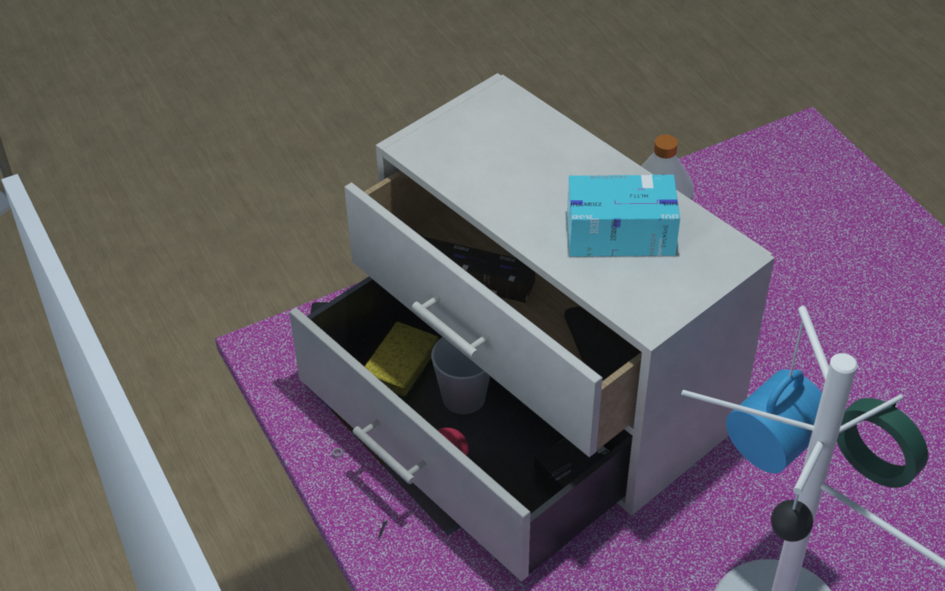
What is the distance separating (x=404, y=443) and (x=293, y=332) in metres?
0.228

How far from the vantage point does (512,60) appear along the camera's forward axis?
401.8 centimetres

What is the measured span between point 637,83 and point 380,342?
205.0 cm

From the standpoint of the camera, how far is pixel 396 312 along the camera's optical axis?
82.74 inches

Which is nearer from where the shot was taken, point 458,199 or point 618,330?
point 618,330

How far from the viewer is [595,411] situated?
1.689 m

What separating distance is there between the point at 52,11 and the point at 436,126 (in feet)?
8.569

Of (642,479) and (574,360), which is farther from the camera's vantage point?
(642,479)

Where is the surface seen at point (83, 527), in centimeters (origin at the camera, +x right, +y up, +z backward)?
(-79.5, -47.2, -298.4)

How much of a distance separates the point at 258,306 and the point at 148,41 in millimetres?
1090

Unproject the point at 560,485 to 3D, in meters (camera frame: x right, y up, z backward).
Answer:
(0.113, -0.244, -1.876)

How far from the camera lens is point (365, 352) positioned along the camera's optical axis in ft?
6.794

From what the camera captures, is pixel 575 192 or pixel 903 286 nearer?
pixel 575 192

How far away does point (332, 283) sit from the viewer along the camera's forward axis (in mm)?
3446

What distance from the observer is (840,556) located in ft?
6.067

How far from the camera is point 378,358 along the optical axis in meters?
2.026

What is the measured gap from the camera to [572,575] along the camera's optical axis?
6.018 feet

